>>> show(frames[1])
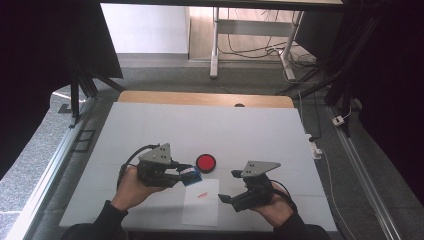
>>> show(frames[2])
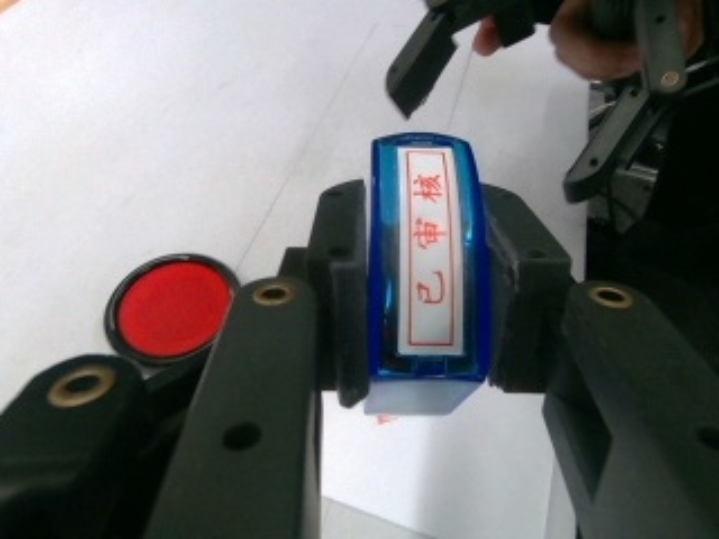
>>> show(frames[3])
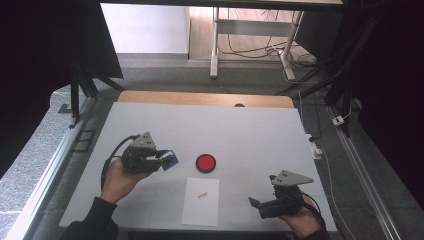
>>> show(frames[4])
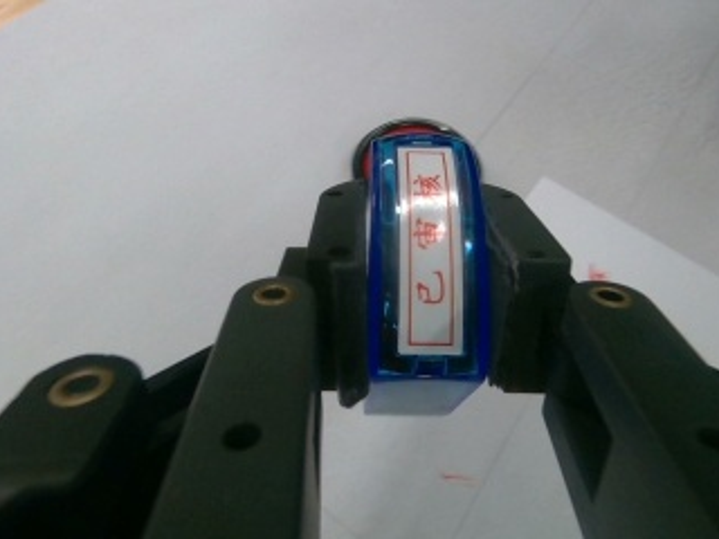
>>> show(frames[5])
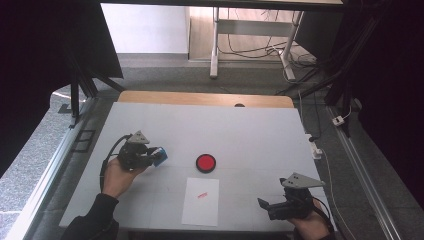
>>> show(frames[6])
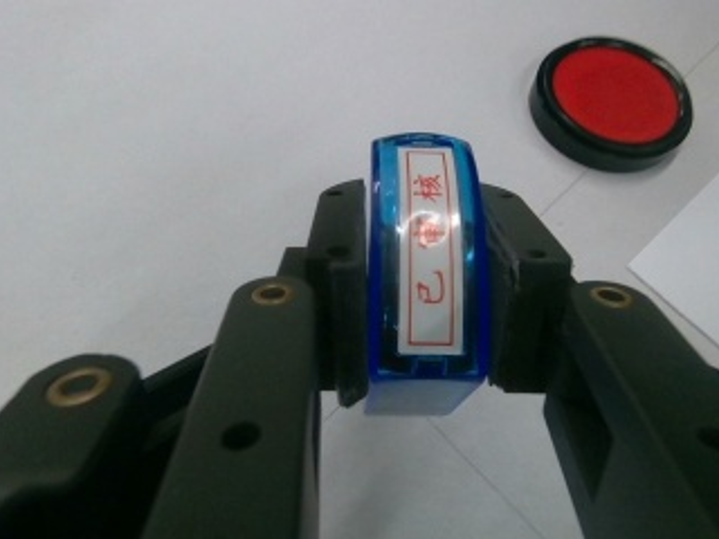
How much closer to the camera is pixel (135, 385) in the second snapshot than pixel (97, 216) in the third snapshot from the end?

19.1 centimetres

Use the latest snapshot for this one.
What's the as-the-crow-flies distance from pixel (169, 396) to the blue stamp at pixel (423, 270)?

5.0 centimetres

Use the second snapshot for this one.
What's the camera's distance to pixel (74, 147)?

33.6 centimetres

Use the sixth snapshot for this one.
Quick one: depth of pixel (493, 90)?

22.0 centimetres

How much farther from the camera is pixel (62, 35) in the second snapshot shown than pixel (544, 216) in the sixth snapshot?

21.9 centimetres

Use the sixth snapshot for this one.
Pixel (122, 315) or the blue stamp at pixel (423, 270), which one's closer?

the blue stamp at pixel (423, 270)

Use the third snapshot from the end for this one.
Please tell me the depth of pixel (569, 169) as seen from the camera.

27.0 centimetres

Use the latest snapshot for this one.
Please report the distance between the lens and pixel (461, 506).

14.7 centimetres

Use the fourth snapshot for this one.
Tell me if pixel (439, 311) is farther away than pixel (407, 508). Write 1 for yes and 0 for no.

0

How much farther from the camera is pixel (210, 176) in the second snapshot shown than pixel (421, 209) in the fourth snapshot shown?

22.6 centimetres

